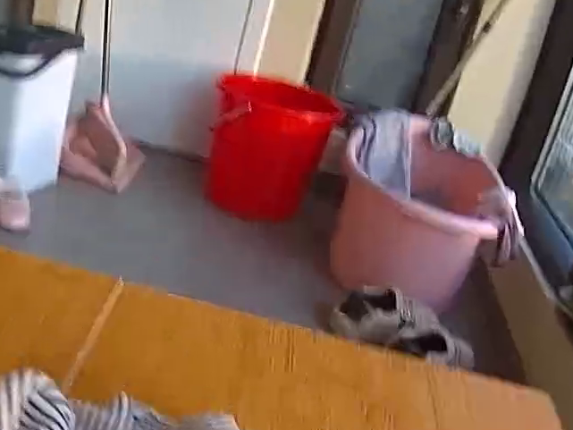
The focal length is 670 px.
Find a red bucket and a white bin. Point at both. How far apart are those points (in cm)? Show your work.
Red bucket: at (273, 125), depth ≈ 157.5 cm
White bin: at (26, 64), depth ≈ 136.8 cm
Offset across the image ≈ 57.3 cm
Depth offset = 157.5 − 136.8 = 20.7 cm
Total distance = √(offset across the image² + depth offset²) = √(57.3² + 20.7²) = 60.9 cm
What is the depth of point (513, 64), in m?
1.667
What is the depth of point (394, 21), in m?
1.720
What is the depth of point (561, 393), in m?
1.080
